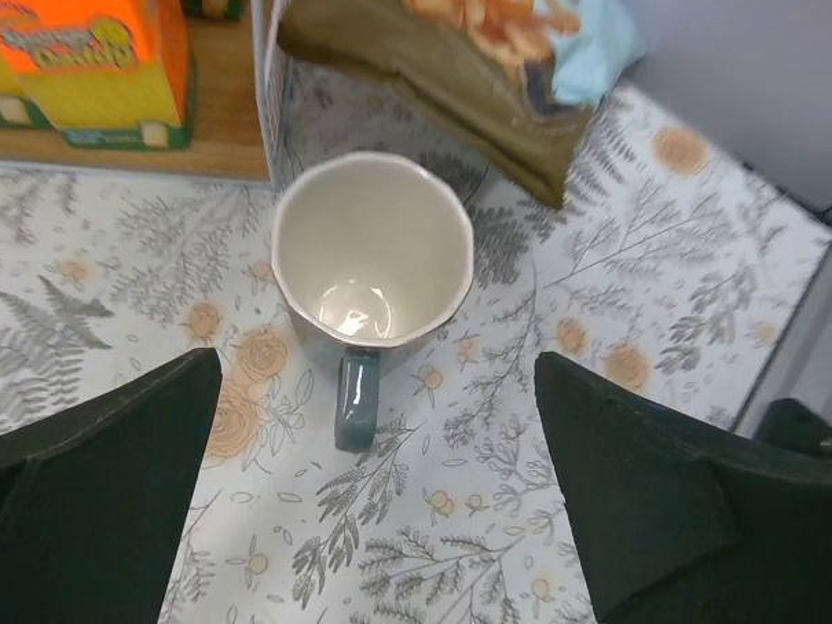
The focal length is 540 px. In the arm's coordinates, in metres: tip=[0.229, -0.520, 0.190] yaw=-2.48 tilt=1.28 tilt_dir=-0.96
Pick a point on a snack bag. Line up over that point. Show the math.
Snack bag: at (460, 47)
Spot straight below the gripper: (353, 407)
Gap right in the image ≈ 0.048 m
Gap up in the image ≈ 0.182 m
Image right, in the arm's axes = (cos(yaw), sin(yaw)) = (cos(-2.48), sin(-2.48)) = (-0.789, -0.614)
Image up, in the arm's axes = (-sin(yaw), cos(yaw)) = (0.614, -0.789)
Move = gap right × image right + gap up × image up = 0.048 × (-0.789, -0.614) + 0.182 × (0.614, -0.789) = (0.074, -0.173) m
Goal = tip + move = (0.229, -0.520) + (0.074, -0.173) = (0.303, -0.693) m
Length of the move = √(0.074² + (-0.173)²) = 0.188 m
Already lined up (within 0.02 m)? 0.188 ≥ 0.02, so no
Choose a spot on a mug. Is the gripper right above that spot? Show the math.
Mug: at (371, 246)
Spot straight below the gripper: (353, 407)
Gap right in the image ≈ 0.010 m
Gap up in the image ≈ 0.086 m
Image right, in the arm's axes = (cos(yaw), sin(yaw)) = (cos(-2.48), sin(-2.48)) = (-0.789, -0.614)
Image up, in the arm's axes = (-sin(yaw), cos(yaw)) = (0.614, -0.789)
Move = gap right × image right + gap up × image up = 0.010 × (-0.789, -0.614) + 0.086 × (0.614, -0.789) = (0.045, -0.074) m
Goal = tip + move = (0.229, -0.520) + (0.045, -0.074) = (0.274, -0.594) m
Length of the move = √(0.045² + (-0.074)²) = 0.087 m
Lined up (within 0.02 m)? 0.087 ≥ 0.02, so no
